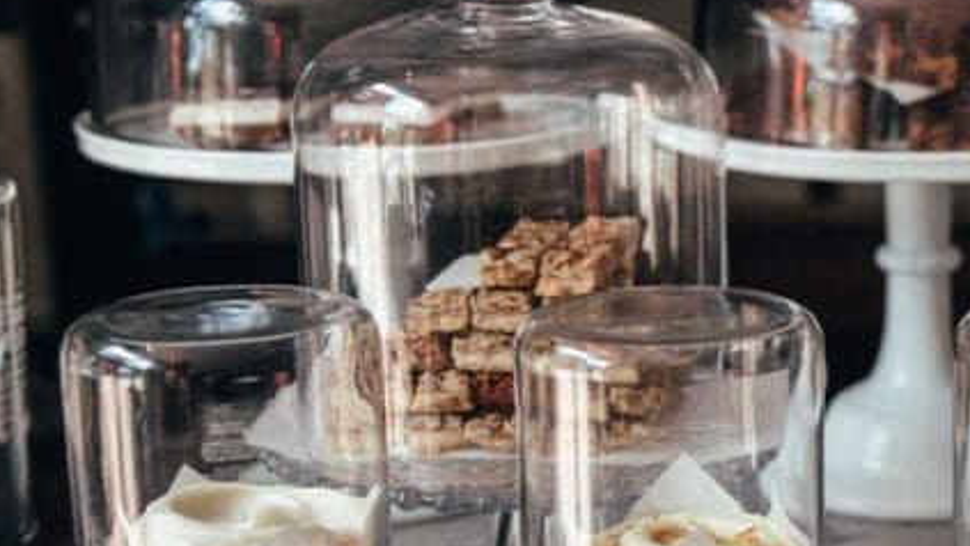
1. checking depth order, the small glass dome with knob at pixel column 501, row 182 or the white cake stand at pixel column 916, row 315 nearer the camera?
The small glass dome with knob.
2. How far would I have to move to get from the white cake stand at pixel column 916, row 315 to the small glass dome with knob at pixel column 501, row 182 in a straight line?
34.6 cm.
